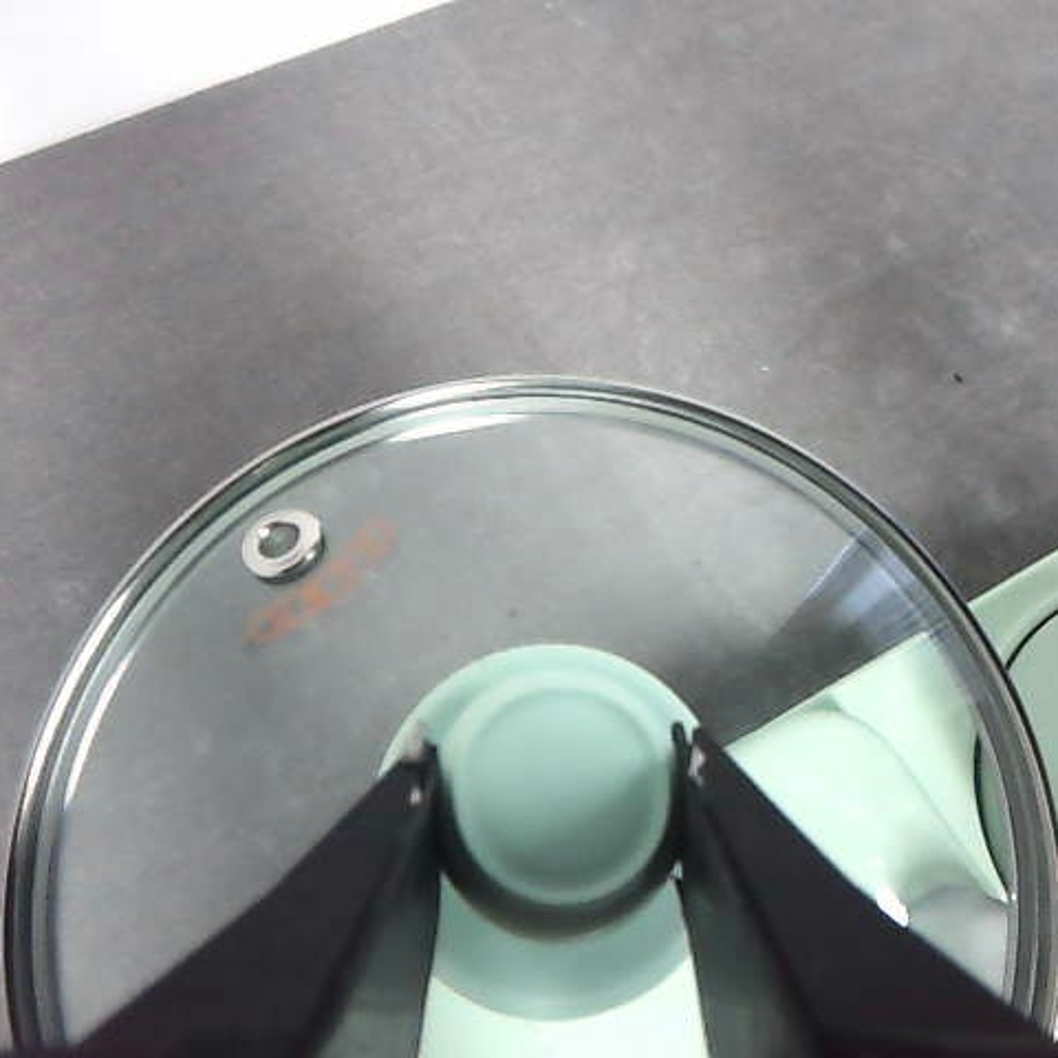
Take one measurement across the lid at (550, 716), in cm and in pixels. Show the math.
Actual size ≈ 15.1 cm
Edges: (49, 716), (1019, 716)
Size in pixels = 1019 - 49 = 970 px
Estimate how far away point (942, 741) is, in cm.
25.0
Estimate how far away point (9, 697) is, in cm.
35.9
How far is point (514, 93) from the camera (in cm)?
47.9
